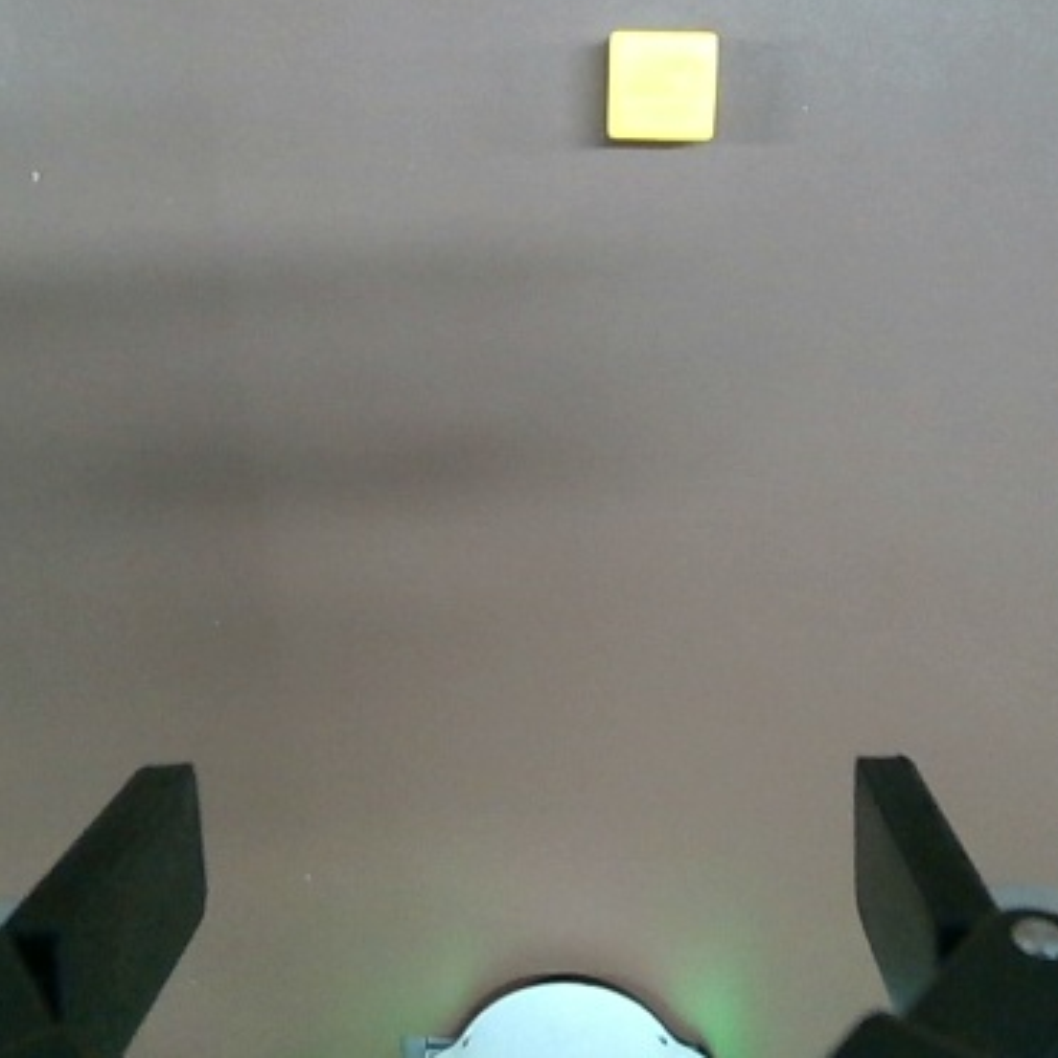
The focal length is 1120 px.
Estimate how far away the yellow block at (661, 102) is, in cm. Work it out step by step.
Real size ~ 5.0 cm
Opposite edges: (660, 142), (664, 33)
Size in pixels = sqrt((664 - 660)**2 + (142 - 33)**2) = 109 px
Distance from the camera = focal length * real size / size in pixels = 1120 * 5.0 / 109 = 51.4 cm
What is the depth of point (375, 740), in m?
0.66
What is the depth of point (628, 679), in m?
0.65
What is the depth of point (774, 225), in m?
0.59
